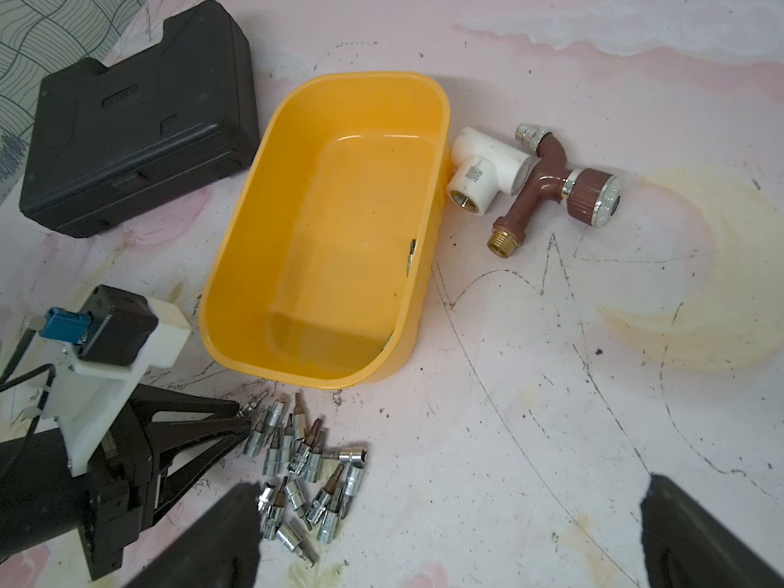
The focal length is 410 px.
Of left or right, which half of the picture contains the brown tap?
right
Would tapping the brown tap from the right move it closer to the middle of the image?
yes
